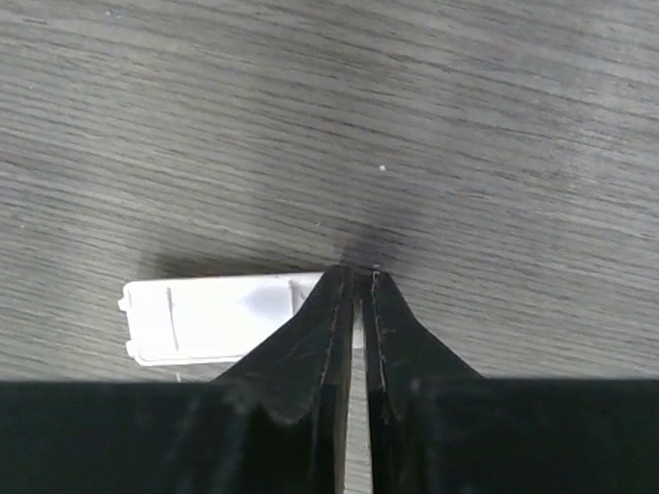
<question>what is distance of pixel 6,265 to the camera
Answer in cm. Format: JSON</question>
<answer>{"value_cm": 16.5}</answer>
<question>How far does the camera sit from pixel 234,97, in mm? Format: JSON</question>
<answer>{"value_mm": 136}</answer>
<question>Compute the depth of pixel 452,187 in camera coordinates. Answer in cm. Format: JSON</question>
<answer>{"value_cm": 14.0}</answer>
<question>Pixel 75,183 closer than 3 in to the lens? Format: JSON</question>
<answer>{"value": false}</answer>
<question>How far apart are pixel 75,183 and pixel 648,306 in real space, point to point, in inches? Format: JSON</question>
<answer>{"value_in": 5.7}</answer>
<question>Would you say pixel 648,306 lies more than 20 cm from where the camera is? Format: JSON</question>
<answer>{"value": false}</answer>
